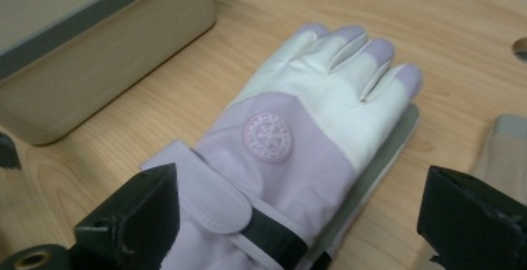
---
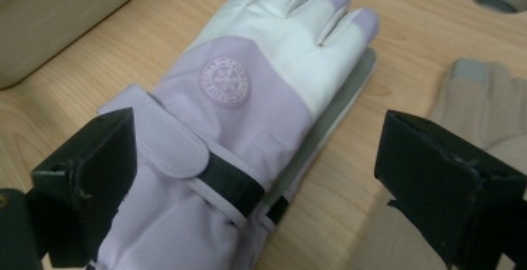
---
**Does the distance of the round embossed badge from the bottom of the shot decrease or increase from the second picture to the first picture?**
Decrease.

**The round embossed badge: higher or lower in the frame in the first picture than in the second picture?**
Lower.

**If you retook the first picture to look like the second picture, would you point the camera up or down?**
Down.

